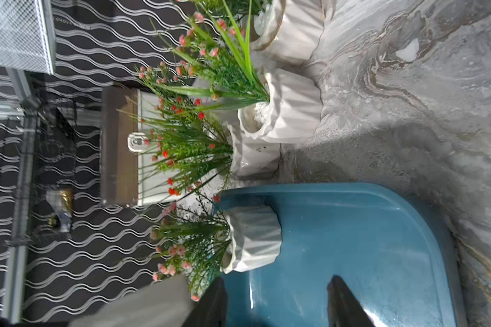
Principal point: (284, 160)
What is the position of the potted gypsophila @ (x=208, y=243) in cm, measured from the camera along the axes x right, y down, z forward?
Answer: (-10.1, 11.8, 34.5)
